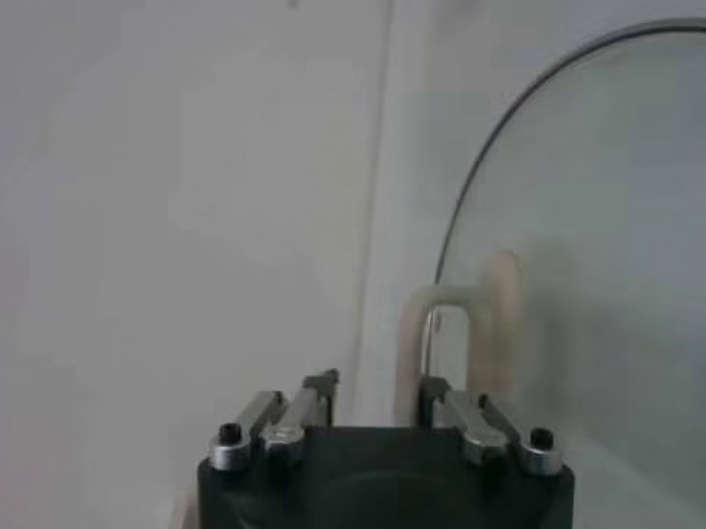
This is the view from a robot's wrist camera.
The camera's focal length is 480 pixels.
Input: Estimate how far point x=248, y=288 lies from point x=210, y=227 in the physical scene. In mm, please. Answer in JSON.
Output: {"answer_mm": 83}
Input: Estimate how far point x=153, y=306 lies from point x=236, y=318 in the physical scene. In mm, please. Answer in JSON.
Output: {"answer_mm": 96}
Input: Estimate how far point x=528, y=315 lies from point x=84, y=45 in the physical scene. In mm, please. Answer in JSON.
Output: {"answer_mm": 539}
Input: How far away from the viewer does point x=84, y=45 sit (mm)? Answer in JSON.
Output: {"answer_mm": 520}
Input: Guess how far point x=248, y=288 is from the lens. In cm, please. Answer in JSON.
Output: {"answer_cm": 56.3}
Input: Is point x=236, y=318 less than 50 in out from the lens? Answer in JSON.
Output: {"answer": true}
